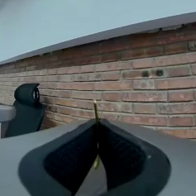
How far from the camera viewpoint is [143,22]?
47.6cm

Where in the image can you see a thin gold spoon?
[96,113]

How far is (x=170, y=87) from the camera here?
0.547m

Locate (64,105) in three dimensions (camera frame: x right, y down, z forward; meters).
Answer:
(-0.241, 0.058, 0.907)

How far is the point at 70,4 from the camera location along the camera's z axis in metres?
0.709

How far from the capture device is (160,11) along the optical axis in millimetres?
420

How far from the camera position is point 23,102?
0.938 meters

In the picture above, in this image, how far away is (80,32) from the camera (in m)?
0.659

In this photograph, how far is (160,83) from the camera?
572 mm

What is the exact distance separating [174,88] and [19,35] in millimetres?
1488

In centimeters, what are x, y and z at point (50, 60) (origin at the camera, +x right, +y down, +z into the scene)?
(-40.7, -30.0, 99.9)

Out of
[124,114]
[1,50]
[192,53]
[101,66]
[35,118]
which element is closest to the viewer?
[192,53]

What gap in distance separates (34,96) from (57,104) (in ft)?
0.590

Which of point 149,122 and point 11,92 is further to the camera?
point 11,92

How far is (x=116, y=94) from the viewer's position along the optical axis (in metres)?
0.693

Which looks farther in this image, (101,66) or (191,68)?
(101,66)

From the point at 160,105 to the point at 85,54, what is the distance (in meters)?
0.555

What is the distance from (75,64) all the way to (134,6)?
1.771ft
